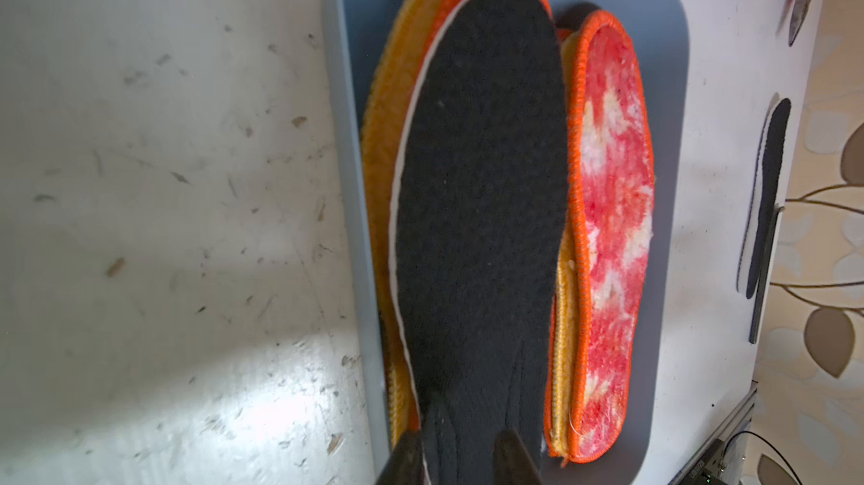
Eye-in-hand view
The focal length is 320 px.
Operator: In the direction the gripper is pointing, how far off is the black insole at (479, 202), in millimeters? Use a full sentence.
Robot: The fingertips would draw even with the black insole at (479, 202) after a forward move of 41 millimetres.
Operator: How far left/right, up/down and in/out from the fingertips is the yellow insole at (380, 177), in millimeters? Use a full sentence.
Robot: The TCP reaches the yellow insole at (380, 177) after a tool-frame translation of 26 millimetres left, 64 millimetres up and 44 millimetres forward.
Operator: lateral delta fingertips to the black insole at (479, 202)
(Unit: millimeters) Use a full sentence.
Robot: Compared with the fingertips, the black insole at (479, 202) sits off to the side by 6 millimetres right.
